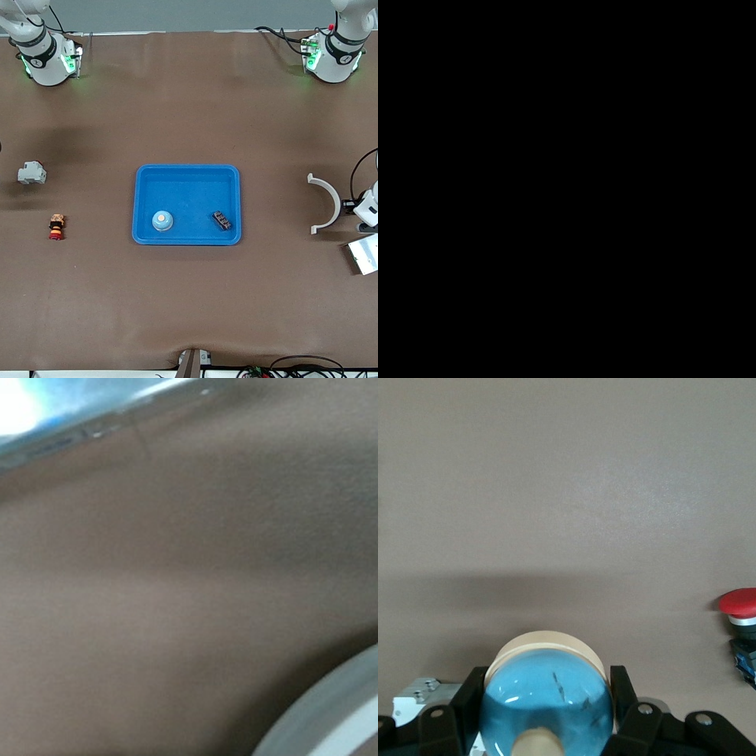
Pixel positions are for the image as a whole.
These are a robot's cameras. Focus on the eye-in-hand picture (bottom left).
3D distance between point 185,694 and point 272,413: 3.0 in
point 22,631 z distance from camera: 5.7 in
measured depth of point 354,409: 5.8 in
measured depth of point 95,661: 5.8 in
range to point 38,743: 5.9 in
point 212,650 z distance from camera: 6.0 in
